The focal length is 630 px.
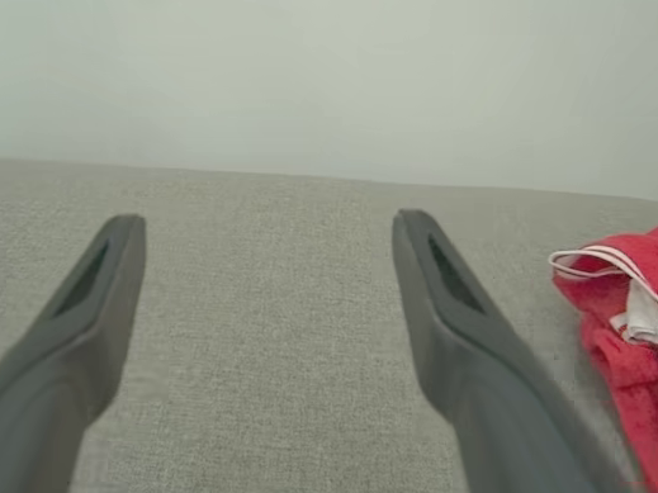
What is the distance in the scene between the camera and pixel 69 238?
36.8 centimetres

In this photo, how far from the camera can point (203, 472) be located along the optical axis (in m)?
0.245

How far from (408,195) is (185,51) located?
0.920 feet

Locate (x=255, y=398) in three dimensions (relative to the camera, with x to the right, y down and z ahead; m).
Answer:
(-0.033, 0.067, 0.276)

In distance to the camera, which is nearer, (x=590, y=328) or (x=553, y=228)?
(x=590, y=328)

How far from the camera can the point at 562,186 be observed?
2.181 ft

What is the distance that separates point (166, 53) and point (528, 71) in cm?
35.0

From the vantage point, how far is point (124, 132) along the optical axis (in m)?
0.638

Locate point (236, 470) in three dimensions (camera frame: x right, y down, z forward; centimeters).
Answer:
(-3.7, 8.8, 24.7)

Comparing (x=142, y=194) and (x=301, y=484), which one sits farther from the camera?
(x=142, y=194)

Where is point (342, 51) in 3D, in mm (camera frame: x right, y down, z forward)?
(13, -188, 592)

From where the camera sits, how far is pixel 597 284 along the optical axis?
31.2 centimetres

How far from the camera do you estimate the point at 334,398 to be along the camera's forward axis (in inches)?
11.03

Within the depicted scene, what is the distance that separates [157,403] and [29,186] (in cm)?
23.5

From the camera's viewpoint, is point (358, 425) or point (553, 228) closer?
point (358, 425)

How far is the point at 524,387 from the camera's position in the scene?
0.081 m

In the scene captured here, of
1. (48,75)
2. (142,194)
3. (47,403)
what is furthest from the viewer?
(48,75)

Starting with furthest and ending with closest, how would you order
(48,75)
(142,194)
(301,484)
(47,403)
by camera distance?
(48,75), (142,194), (301,484), (47,403)

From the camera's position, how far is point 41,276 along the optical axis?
0.333 m

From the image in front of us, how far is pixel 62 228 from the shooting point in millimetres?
378

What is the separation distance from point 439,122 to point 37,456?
598mm

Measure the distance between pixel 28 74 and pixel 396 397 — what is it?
52.2 cm

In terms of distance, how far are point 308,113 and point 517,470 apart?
0.577m
